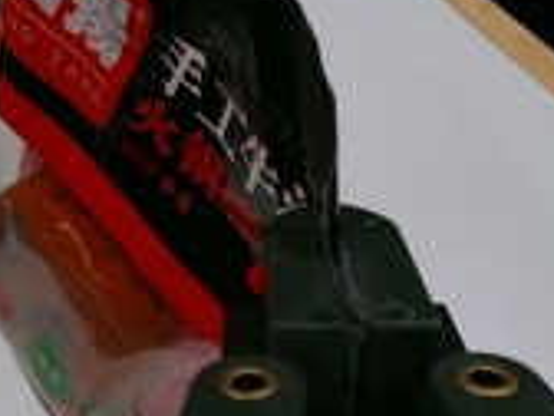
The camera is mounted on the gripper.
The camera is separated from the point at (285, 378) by 6.8 cm.
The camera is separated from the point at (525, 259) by 36.5 cm.
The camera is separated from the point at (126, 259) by 13.3 cm.
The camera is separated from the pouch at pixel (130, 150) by 12.1 cm.
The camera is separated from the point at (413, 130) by 42.6 cm.
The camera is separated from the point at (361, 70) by 46.2 cm.
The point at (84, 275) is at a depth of 14.5 cm.
